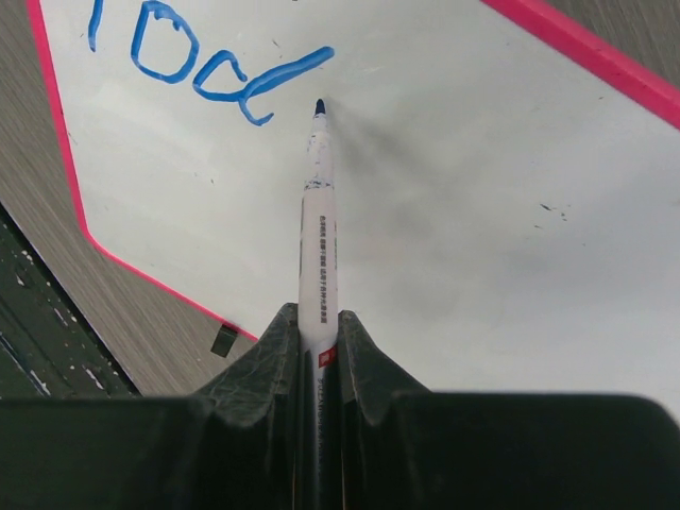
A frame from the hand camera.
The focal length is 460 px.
1. I'm wondering how far the surface at x=646, y=32 is from the surface at x=308, y=326. Give it in inches. Number only.
13.9
2. Tell me which of the surface at x=329, y=320 and the surface at x=646, y=32 sits nearer to the lens.
surface at x=329, y=320
3. For this image, is the camera closer to the surface at x=254, y=158 or not, when compared with the surface at x=403, y=302? (Y/N)
Y.
4. At what distance from the camera does the surface at x=12, y=343 appear (inches)? Number only.
13.9
5. Depth of the surface at x=308, y=326 from the viewer (inches)? Number only.
4.5
6. Can you measure the surface at x=70, y=120 to the surface at x=403, y=302 (inches)? Number only.
7.4
